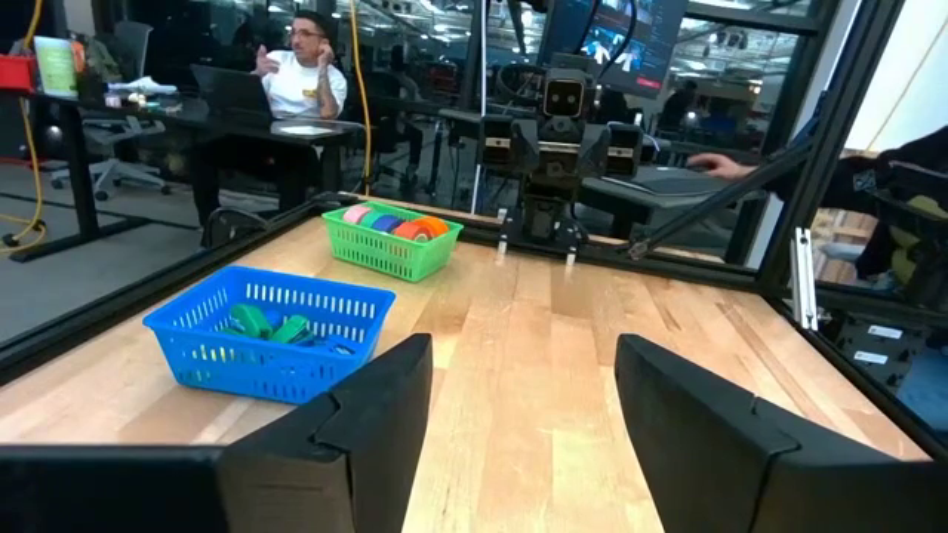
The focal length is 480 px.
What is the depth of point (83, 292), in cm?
201.1
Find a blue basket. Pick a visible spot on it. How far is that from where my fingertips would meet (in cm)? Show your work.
Where the fingertips would meet: at (522, 355), depth ≈ 11.0 cm
Blue basket: at (218, 361), depth ≈ 33.4 cm
Ahead = object depth − fingertip depth = 33.4 − 11.0 = 22.4 cm
Right of the fingertips ≈ -19.2 cm
Down from the fingertips ≈ 4.4 cm
Straight-line distance = √(ahead² + right² + down²) = √(22.4² + (-19.2)² + 4.4²) = 29.8 cm
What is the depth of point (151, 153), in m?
3.339
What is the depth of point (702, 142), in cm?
342.6
